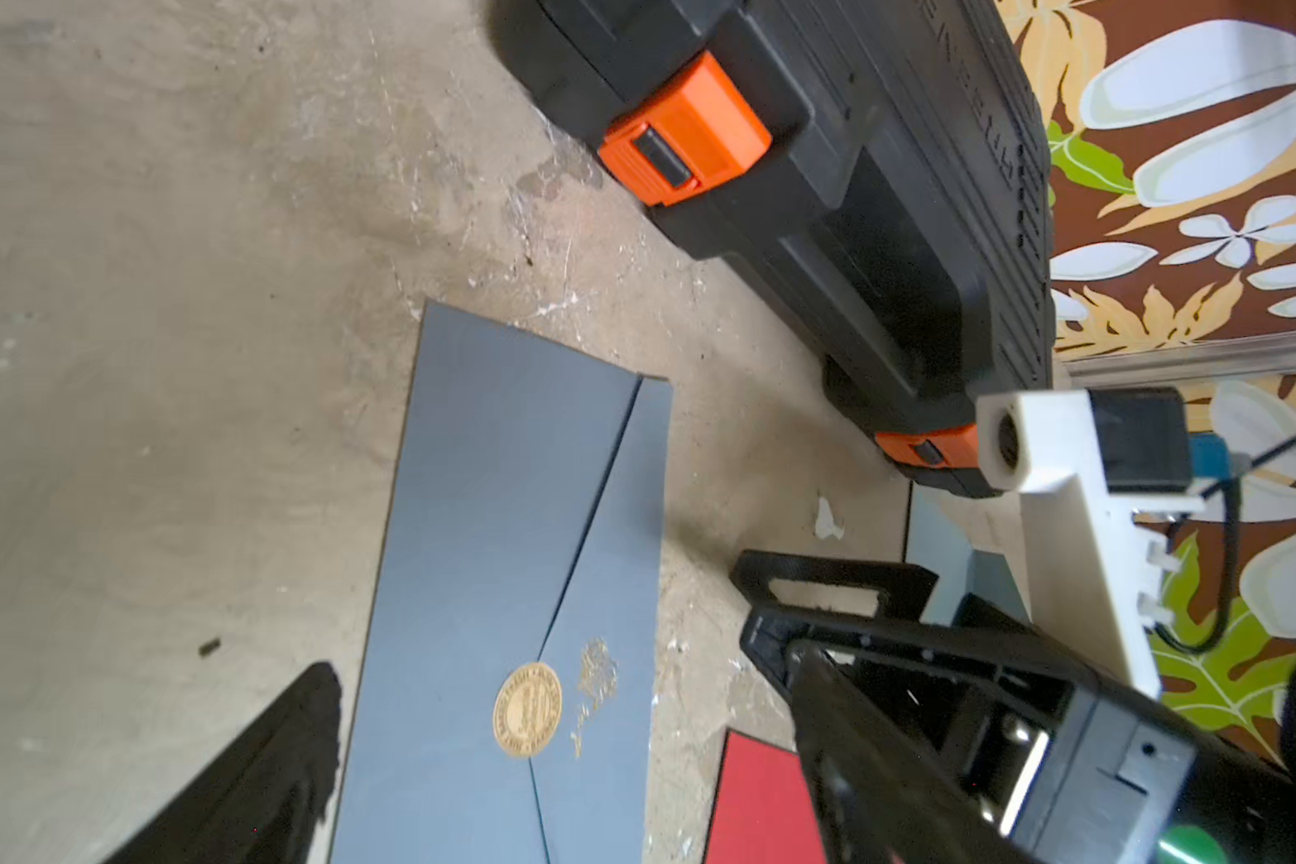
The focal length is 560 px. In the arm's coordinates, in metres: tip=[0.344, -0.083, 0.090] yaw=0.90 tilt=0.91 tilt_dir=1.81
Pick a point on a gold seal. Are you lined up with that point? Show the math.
Gold seal: pixel (527, 710)
Going straight down, the gripper lands at: (401, 619)
Offset right in the picture ≈ 0.043 m
Offset up in the picture ≈ -0.030 m
Picture right, in the arm's axes = (cos(yaw), sin(yaw)) = (cos(0.90), sin(0.90)) = (0.622, 0.783)
Picture up, in the arm's axes = (-sin(yaw), cos(yaw)) = (-0.783, 0.622)
Move = offset right × picture right + offset up × picture up = 0.043 × (0.622, 0.783) + (-0.030) × (-0.783, 0.622) = (0.050, 0.015) m
New position = tip + move = (0.344, -0.083) + (0.050, 0.015) = (0.394, -0.068) m
Length of the move = √(0.050² + 0.015²) = 0.052 m
Lined up (within 0.02 m)? 0.052 ≥ 0.02, so no
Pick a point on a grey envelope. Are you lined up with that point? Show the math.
Grey envelope: pixel (517, 534)
Going straight down, the gripper lands at: (401, 619)
Offset right in the picture ≈ 0.036 m
Offset up in the picture ≈ 0.020 m
Picture right, in the arm's axes = (cos(yaw), sin(yaw)) = (cos(0.90), sin(0.90)) = (0.622, 0.783)
Picture up, in the arm's axes = (-sin(yaw), cos(yaw)) = (-0.783, 0.622)
Move = offset right × picture right + offset up × picture up = 0.036 × (0.622, 0.783) + 0.020 × (-0.783, 0.622) = (0.007, 0.041) m
New position = tip + move = (0.344, -0.083) + (0.007, 0.041) = (0.351, -0.042) m
Length of the move = √(0.007² + 0.041²) = 0.042 m
Lined up (within 0.02 m)? 0.042 ≥ 0.02, so no
